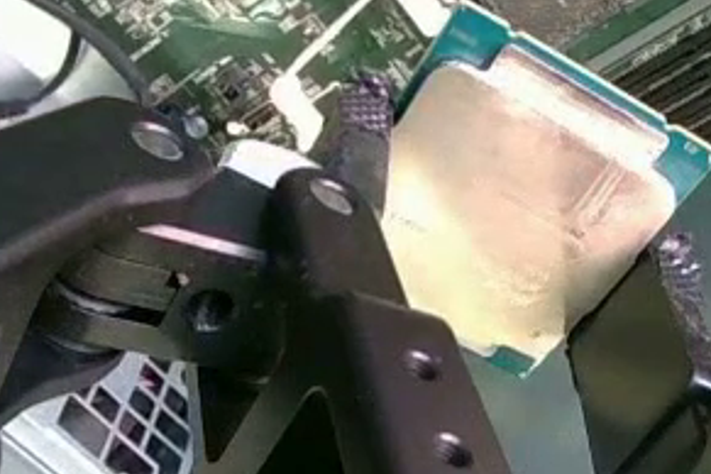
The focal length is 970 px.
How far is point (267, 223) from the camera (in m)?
0.110
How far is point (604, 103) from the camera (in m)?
0.139
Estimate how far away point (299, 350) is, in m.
0.093
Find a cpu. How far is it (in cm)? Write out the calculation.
Location: (528, 226)
Edge pixels: (395, 126), (627, 271)
Size in pixels = sqrt((627 - 395)^2 + (271 - 126)^2) = 274 px
Real size: about 4.2 cm
Distance from the camera = focal length * real size / size in pixels = 970 * 4.2 / 274 = 14.9 cm
